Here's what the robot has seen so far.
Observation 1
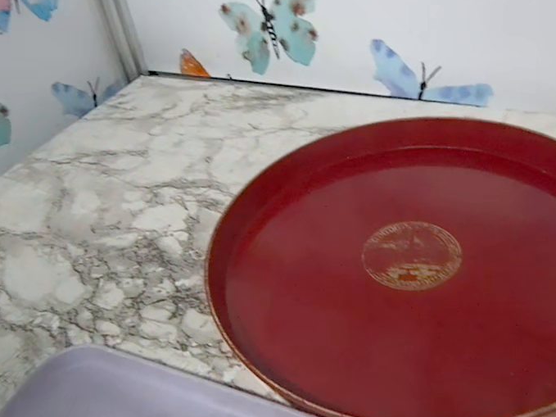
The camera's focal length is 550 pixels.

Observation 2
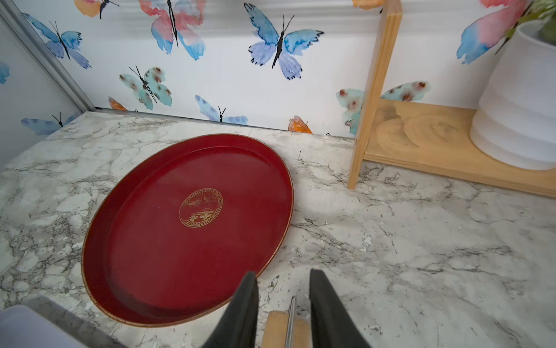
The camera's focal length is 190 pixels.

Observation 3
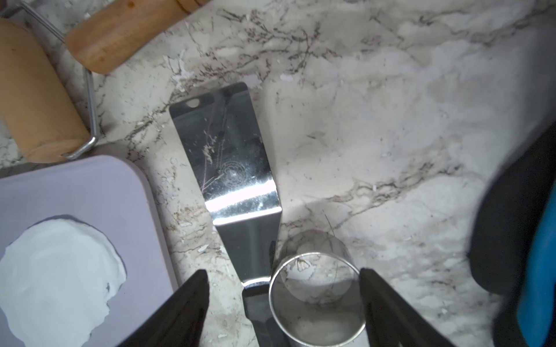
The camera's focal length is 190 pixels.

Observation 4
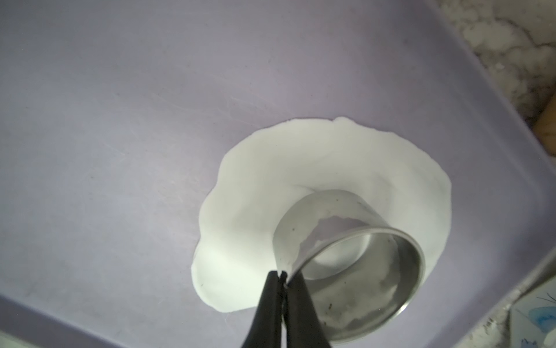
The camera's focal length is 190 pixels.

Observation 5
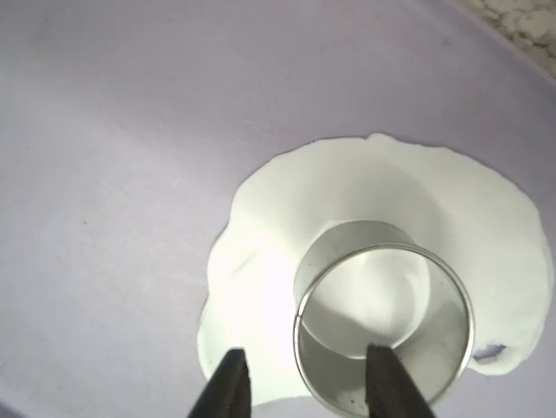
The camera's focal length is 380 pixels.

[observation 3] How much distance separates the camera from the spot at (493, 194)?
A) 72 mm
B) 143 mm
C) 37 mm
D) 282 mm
B
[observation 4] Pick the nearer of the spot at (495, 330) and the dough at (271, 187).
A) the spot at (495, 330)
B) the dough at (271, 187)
B
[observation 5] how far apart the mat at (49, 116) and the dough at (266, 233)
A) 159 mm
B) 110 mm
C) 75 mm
B
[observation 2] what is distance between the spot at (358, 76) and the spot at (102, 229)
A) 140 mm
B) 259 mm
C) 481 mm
C
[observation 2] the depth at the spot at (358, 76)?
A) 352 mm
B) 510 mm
A
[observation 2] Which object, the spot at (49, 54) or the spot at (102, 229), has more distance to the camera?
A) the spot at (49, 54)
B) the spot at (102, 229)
A
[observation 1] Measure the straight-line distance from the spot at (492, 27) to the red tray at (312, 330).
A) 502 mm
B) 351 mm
B
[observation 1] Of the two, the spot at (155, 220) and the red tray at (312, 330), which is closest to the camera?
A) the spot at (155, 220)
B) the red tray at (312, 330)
B
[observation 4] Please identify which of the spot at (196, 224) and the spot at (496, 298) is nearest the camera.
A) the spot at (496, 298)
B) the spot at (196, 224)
B
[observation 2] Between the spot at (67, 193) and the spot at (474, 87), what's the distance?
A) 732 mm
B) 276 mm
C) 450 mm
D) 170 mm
A
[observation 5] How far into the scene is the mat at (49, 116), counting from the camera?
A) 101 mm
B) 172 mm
B
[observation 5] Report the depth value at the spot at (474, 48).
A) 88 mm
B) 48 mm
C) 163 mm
C
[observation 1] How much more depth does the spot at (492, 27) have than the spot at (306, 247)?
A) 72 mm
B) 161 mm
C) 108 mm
C
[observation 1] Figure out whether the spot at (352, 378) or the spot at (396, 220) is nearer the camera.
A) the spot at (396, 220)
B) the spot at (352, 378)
B
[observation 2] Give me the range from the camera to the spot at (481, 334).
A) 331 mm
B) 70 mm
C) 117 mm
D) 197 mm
D
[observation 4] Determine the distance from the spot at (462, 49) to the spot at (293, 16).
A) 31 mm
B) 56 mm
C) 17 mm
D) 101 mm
D
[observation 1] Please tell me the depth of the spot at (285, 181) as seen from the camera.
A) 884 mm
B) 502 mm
B
